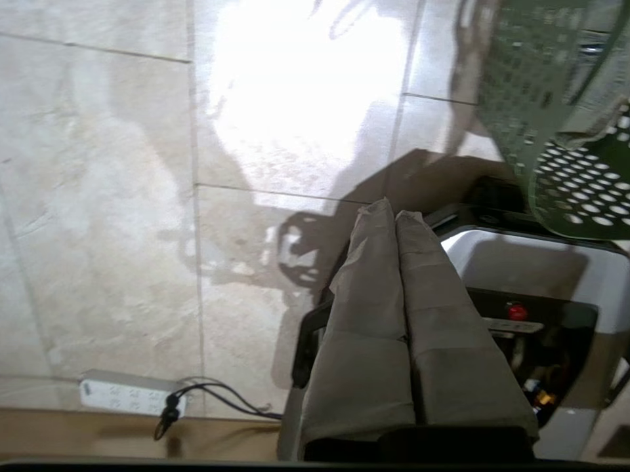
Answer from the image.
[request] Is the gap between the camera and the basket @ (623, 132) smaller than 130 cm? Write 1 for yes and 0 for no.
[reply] 1
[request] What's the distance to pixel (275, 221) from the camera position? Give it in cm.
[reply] 79.8 cm
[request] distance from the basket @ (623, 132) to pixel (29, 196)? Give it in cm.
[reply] 96.0 cm
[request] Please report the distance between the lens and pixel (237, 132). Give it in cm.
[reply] 72.1 cm
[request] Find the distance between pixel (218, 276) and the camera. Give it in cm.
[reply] 85.4 cm
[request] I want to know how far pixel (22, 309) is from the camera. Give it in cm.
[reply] 88.3 cm
